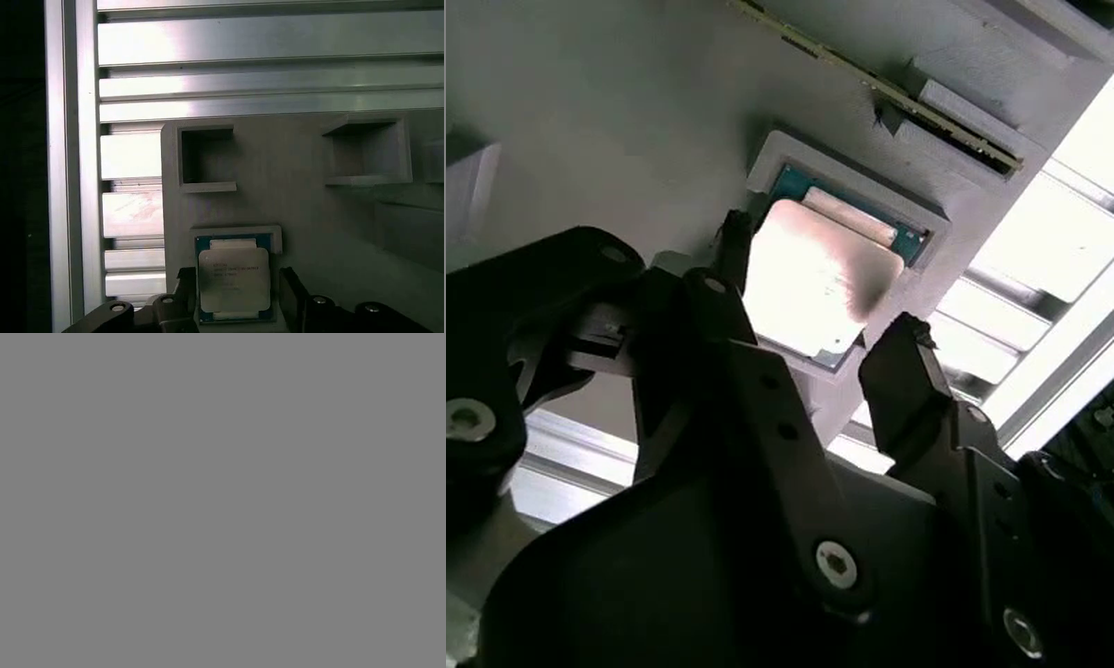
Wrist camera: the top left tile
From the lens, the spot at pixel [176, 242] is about 18 cm away.
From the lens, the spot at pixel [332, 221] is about 18 cm away.
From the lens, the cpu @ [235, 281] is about 17 cm away.
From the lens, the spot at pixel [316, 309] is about 11 cm away.
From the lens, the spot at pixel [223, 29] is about 19 cm away.
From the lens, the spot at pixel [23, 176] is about 102 cm away.
